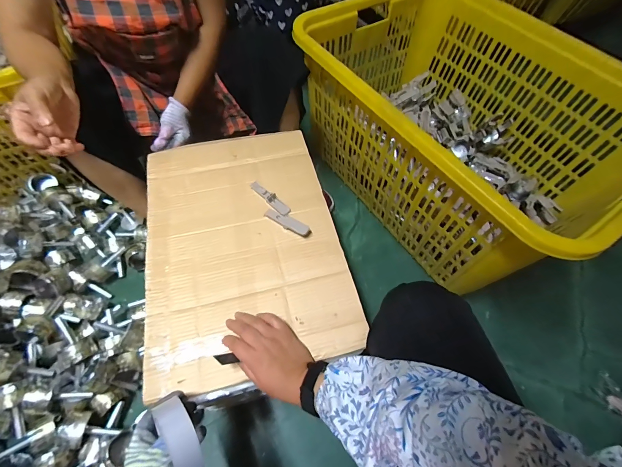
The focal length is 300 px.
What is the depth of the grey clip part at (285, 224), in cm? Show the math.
Edge pixels: (265, 212), (310, 233)
Physical size ≈ 9.5 cm
Apparent size = sqrt((310 - 265)^2 + (233 - 212)^2) = 50 px
Depth = focal length * physical size / apparent size = 300 * 9.5 / 50 = 57.0 cm
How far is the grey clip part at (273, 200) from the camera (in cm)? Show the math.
Edge pixels: (253, 182), (288, 214)
Physical size ≈ 9.5 cm
Apparent size = sqrt((288 - 253)^2 + (214 - 182)^2) = 47 px
Depth = focal length * physical size / apparent size = 300 * 9.5 / 47 = 60.6 cm
